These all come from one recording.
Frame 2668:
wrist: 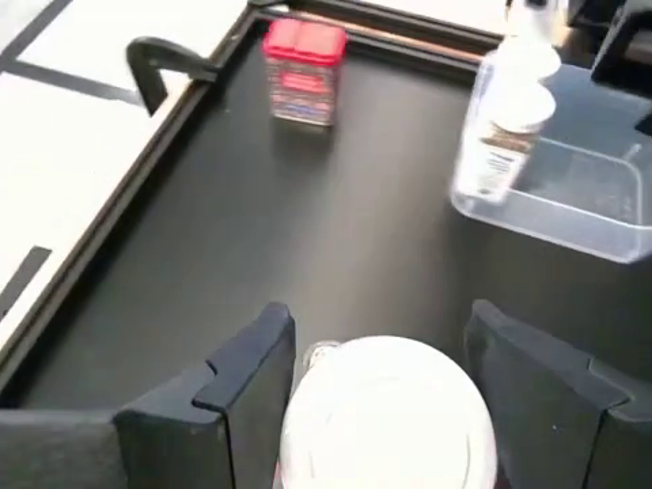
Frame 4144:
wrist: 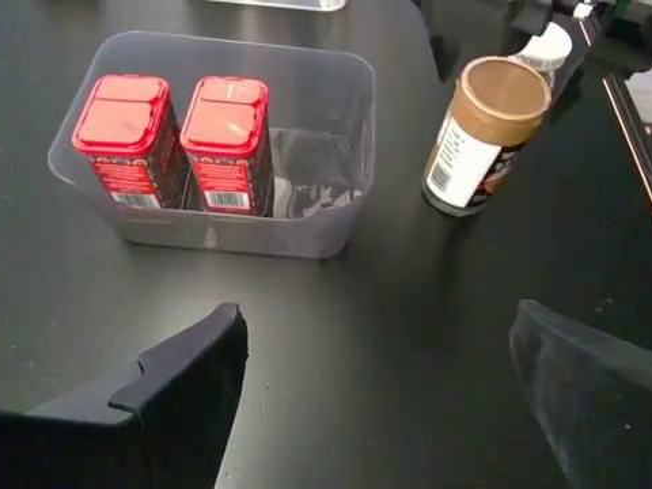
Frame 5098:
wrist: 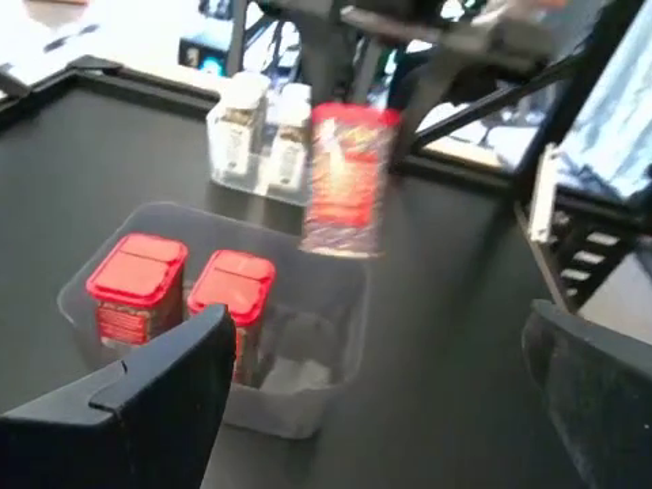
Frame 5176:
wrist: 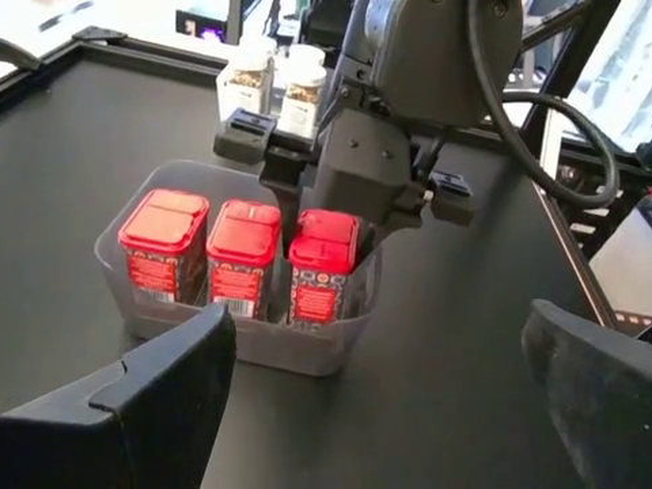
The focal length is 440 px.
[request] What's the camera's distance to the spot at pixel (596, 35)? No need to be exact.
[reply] 63cm
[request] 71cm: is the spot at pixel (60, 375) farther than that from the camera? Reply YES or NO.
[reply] NO
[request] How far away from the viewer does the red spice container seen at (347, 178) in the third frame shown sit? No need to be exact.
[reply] 24cm
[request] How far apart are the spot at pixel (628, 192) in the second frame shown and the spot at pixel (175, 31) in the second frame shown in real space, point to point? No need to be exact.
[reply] 47cm
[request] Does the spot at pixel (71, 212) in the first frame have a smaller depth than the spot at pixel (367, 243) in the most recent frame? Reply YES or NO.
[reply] NO
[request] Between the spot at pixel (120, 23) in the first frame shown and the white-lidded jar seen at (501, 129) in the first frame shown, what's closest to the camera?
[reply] The white-lidded jar seen at (501, 129) in the first frame shown
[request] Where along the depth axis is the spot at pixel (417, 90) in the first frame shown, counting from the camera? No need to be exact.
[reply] 48cm
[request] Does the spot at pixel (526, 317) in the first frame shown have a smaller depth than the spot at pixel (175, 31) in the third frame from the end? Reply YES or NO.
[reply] YES
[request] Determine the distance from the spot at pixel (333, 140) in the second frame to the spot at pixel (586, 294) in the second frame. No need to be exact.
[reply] 24cm
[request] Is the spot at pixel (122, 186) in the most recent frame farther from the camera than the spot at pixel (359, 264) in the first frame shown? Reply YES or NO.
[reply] YES
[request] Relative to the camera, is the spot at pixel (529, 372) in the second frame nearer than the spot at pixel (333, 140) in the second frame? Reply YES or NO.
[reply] YES
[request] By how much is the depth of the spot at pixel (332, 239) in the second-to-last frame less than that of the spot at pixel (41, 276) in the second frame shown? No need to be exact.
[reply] 7cm
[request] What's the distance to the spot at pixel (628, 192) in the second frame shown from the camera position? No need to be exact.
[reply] 39cm
